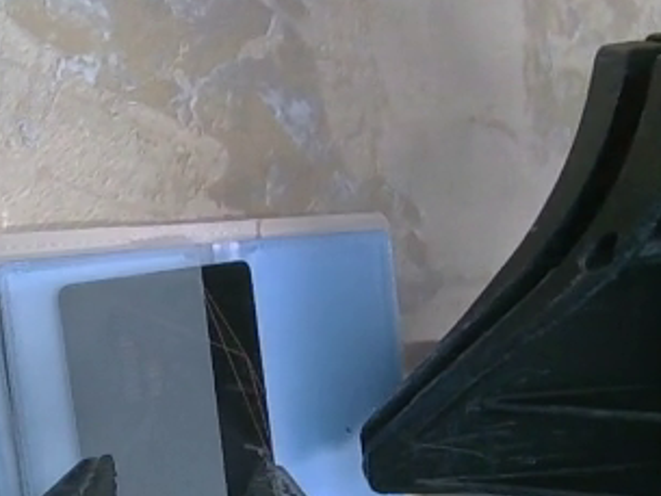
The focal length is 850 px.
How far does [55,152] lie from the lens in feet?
0.60

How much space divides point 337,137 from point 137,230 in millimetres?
84

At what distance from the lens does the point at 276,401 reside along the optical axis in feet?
0.70

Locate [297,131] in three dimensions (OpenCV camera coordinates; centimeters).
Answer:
(-1.0, -3.3, 24.6)

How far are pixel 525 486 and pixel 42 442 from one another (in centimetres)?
11.5

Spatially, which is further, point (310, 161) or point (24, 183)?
point (310, 161)

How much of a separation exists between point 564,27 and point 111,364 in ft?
0.90

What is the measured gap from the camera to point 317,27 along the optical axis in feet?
0.84

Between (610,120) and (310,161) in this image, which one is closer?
(610,120)

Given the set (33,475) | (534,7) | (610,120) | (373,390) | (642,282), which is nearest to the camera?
(33,475)

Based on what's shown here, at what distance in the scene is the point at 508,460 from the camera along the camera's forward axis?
0.668 ft

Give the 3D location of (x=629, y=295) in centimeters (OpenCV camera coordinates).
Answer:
(6.4, 1.1, 19.1)

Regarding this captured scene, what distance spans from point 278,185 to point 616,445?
0.11 meters

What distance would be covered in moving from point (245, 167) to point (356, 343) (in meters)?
0.06

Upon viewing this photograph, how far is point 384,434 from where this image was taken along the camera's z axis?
0.20 meters

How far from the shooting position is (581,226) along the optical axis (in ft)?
0.70

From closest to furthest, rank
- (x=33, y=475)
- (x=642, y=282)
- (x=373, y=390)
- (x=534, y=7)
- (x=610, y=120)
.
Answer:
1. (x=33, y=475)
2. (x=642, y=282)
3. (x=610, y=120)
4. (x=373, y=390)
5. (x=534, y=7)

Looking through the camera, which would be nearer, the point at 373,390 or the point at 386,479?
the point at 386,479

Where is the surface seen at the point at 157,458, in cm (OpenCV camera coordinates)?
(-3.9, 4.7, 18.3)

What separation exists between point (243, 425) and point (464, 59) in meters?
0.17

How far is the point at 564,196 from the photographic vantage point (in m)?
0.22

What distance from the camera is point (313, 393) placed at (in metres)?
0.22

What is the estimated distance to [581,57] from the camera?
0.39 meters
